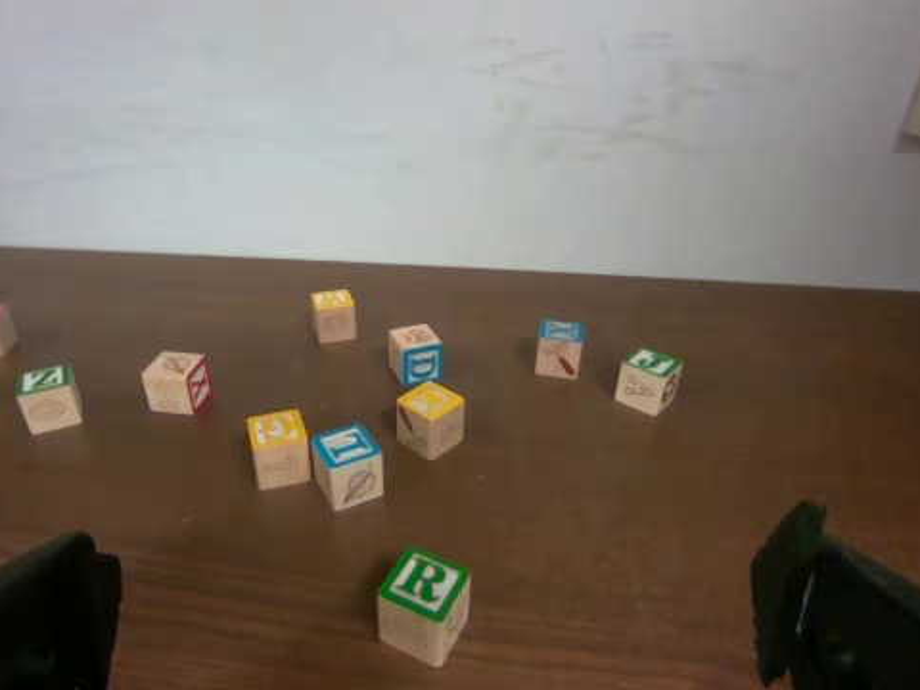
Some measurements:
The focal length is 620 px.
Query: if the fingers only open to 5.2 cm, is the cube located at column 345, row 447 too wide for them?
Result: no
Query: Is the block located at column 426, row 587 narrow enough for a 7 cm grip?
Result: yes
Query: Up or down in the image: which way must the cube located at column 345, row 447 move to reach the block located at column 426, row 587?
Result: down
